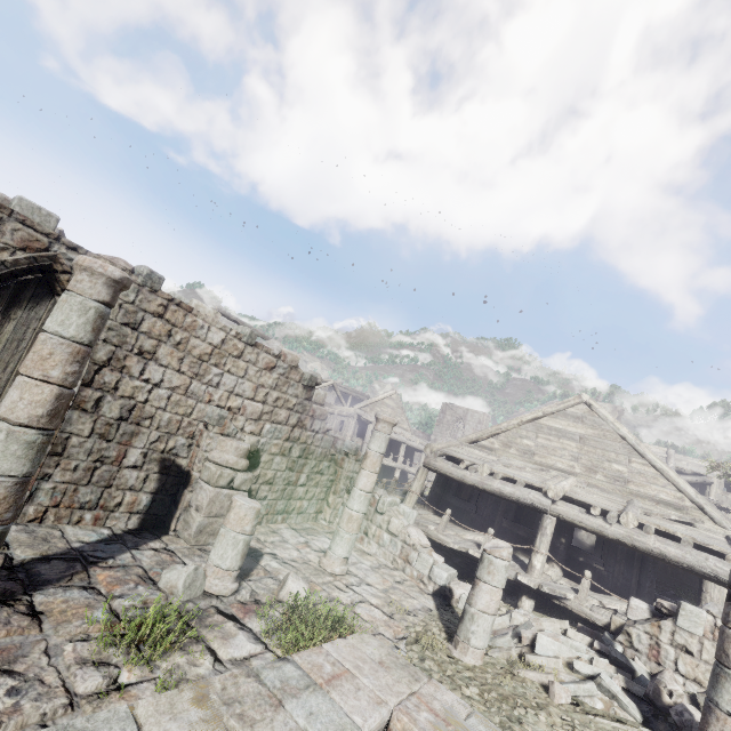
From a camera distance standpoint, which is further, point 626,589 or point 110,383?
point 626,589

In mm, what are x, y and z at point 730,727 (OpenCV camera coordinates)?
(4782, 4737, 4789)

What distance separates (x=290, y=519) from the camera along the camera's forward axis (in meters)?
11.0

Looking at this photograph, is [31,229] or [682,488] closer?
[31,229]

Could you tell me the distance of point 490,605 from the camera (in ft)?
22.5

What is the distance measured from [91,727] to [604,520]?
38.4 ft

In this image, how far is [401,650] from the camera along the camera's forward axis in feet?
21.3

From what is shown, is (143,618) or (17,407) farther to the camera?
(143,618)

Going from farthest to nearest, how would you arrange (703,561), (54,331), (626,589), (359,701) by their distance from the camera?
(626,589) > (703,561) > (359,701) > (54,331)

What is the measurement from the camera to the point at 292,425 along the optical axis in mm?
10383

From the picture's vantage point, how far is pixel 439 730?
14.1 feet

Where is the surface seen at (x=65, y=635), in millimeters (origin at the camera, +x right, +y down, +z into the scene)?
(-3297, 2971, 4020)

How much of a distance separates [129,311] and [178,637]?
5389 millimetres

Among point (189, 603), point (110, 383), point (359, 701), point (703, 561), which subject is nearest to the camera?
point (359, 701)

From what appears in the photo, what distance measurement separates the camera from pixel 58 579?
493cm

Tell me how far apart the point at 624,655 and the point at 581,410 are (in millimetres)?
8068

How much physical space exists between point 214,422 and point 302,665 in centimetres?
505

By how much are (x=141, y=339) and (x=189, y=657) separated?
5.28 m

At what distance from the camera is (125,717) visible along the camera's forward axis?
9.71ft

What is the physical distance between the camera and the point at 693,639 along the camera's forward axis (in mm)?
7012

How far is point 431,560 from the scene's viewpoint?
10.2m

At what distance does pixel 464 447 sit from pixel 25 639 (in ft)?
45.8

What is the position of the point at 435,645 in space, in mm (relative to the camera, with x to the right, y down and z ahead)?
(1271, 5074, 6613)
